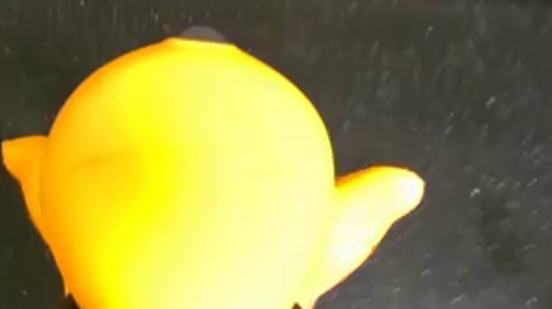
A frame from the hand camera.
Prompt: Give me the depth of point <532, 82>. In m, please.
Response: The picture puts point <532, 82> at a depth of 0.240 m.

Prompt: Give me the depth of point <483, 146>. In m, please.
Response: Seen from the camera, point <483, 146> lies at a depth of 0.232 m.

Prompt: If you measured straight from point <334, 144> to point <483, 146> with a ruler, what would you get? In m, please.
Response: Going straight from point <334, 144> to point <483, 146> covers 0.052 m.

Prompt: depth of point <334, 144>
In m, please.
Response: Looking through the camera, point <334, 144> is about 0.225 m away.

Prompt: How far from point <532, 82> is point <388, 244>? In m, please.
Response: A string stretched from point <388, 244> to point <532, 82> would measure 0.081 m.

Prompt: Say how far point <439, 8> is from point <122, 34>. In m, please.
Response: The vector from point <439, 8> to point <122, 34> has a length of 0.121 m.

